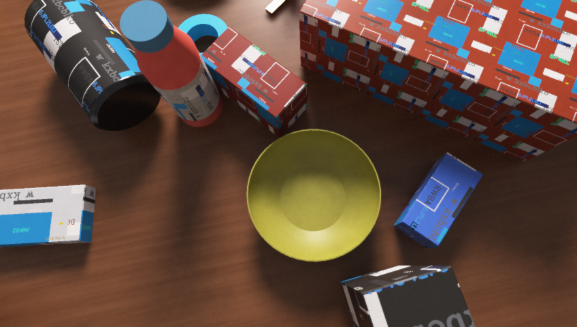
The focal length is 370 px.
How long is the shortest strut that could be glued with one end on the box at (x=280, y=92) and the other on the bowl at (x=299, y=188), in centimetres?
1.0 cm
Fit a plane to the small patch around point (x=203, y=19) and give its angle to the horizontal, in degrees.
0 degrees
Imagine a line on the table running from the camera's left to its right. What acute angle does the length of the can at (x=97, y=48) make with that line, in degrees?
50 degrees
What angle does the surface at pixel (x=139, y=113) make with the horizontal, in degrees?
90 degrees
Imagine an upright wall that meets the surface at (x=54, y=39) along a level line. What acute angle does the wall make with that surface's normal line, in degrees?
21 degrees
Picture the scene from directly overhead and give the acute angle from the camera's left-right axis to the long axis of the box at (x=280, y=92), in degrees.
40 degrees
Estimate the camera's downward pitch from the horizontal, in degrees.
74 degrees
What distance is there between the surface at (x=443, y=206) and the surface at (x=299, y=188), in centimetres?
11.8 cm
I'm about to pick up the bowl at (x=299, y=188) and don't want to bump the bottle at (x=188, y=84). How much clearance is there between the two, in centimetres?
6.5 cm
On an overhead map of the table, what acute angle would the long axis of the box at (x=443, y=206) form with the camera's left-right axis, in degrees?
54 degrees
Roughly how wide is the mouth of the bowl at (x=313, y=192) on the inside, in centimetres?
10.5 cm
